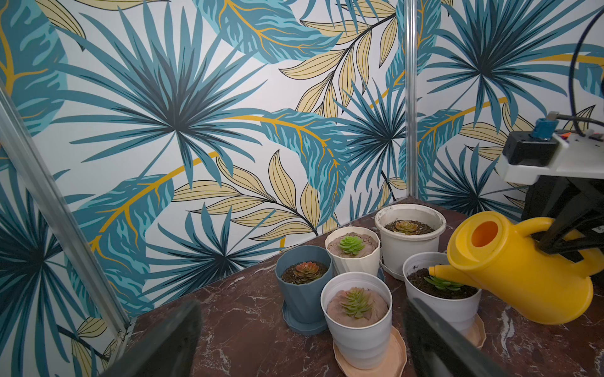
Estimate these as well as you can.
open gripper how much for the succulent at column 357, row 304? approx. 2.3 in
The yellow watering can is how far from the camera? approx. 10.5 in
